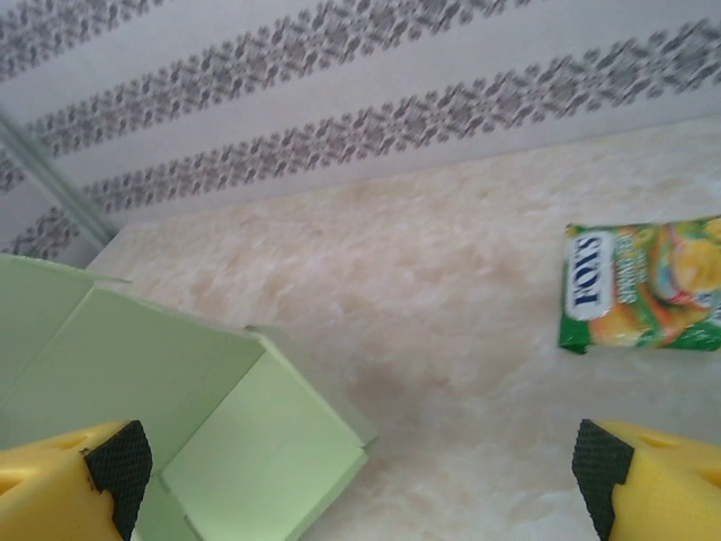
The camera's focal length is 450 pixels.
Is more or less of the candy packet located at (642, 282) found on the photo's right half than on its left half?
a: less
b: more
b

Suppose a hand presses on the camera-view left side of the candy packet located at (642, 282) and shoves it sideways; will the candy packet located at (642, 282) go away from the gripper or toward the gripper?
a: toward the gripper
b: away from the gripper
b

